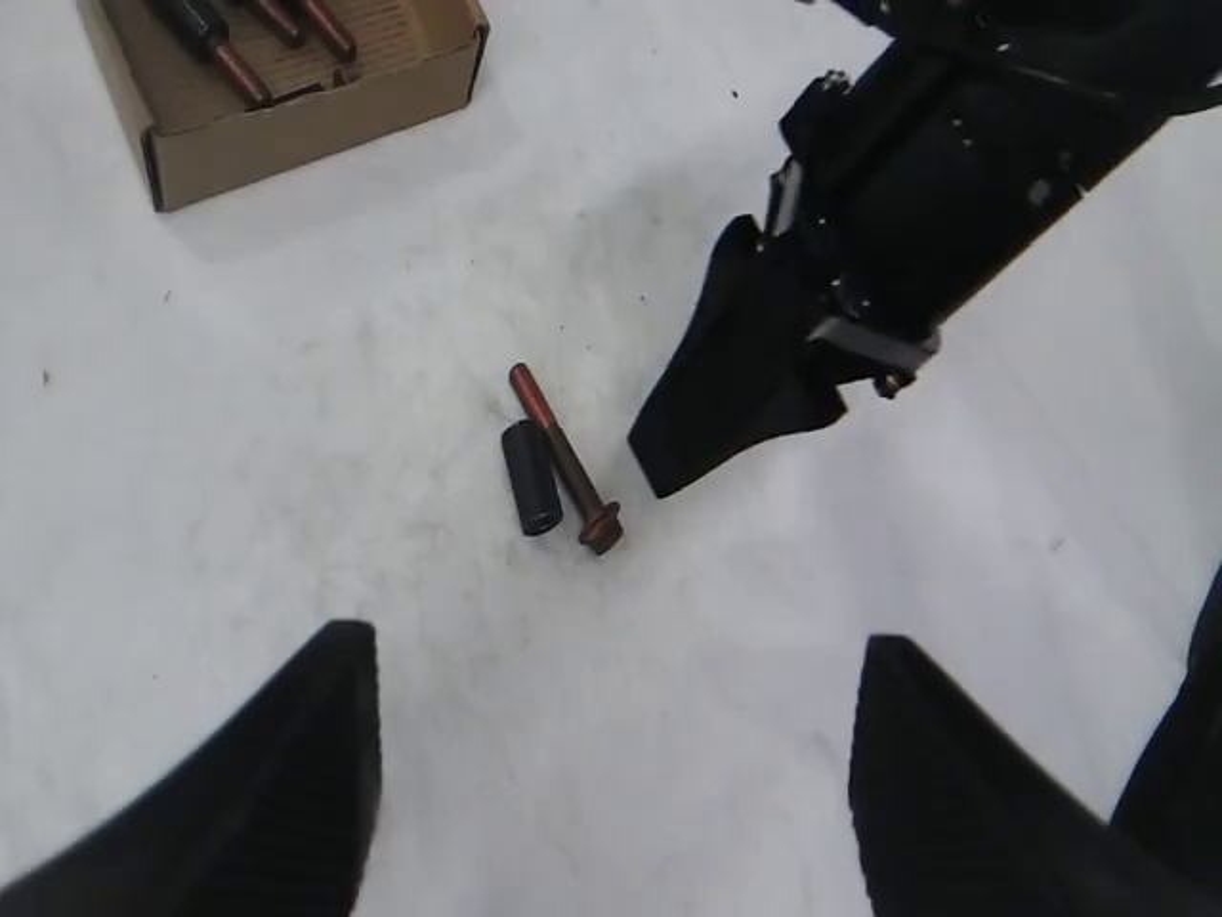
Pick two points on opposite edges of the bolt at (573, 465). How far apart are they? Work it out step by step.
True size ≈ 7.3 cm
Opposite edges: (536, 380), (610, 548)
Size in pixels = sqrt((610 - 536)^2 + (548 - 380)^2) = 184 px
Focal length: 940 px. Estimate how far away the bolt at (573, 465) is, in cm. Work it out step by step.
Depth = focal length * true size / size in pixels = 940 * 7.3 / 184 = 37.3 cm
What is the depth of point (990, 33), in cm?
21.5
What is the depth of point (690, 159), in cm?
45.8
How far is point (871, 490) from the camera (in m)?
0.412
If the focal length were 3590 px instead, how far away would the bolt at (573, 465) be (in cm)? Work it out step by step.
Depth = focal length * true size / size in pixels = 3590 * 7.3 / 184 = 142.4 cm
